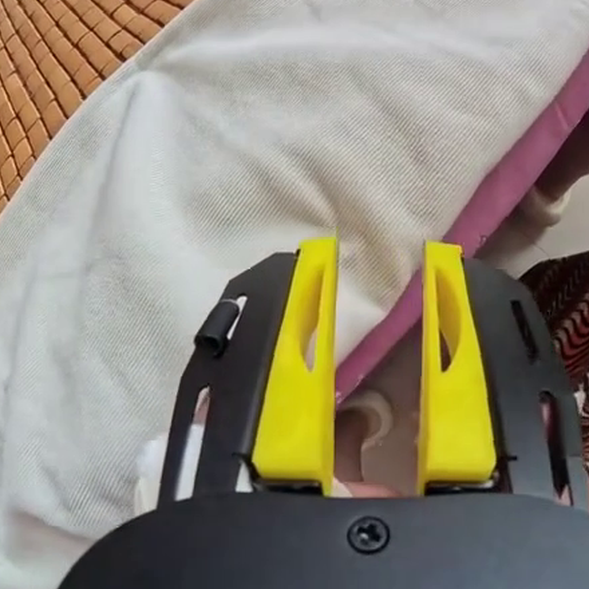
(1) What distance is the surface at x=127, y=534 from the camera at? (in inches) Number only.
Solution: 2.2
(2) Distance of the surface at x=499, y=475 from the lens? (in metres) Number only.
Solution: 0.059
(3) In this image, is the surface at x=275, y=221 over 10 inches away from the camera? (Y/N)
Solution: N
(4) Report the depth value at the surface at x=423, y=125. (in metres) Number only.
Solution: 0.174
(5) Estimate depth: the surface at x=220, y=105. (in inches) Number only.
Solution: 8.3
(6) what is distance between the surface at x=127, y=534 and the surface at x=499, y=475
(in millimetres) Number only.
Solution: 66
